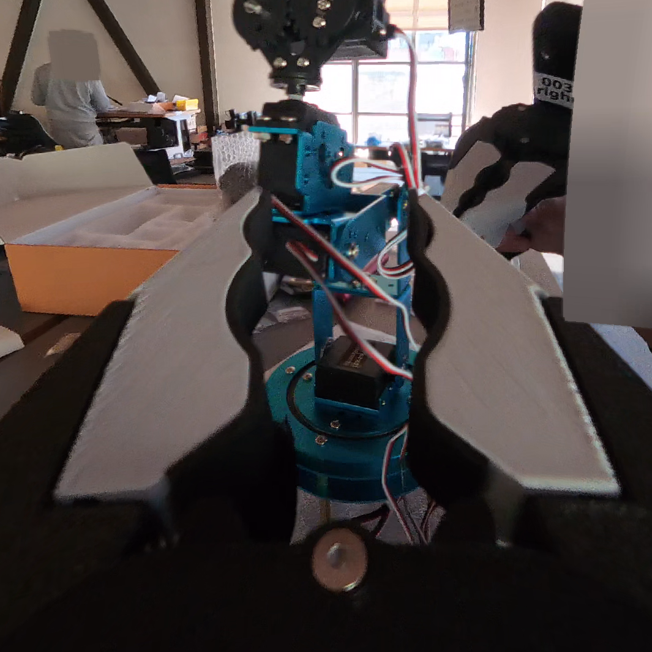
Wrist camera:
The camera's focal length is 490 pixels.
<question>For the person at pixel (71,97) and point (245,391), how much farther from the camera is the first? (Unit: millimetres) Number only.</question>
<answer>3904</answer>
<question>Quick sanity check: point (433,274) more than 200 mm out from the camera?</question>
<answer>No</answer>
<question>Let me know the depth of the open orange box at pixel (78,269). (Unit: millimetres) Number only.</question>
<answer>563</answer>
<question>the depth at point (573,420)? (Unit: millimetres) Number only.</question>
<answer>73</answer>
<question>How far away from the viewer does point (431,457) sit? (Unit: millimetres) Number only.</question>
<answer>78</answer>
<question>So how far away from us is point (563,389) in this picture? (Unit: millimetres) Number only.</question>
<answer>76</answer>
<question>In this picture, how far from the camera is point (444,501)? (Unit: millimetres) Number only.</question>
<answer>81</answer>
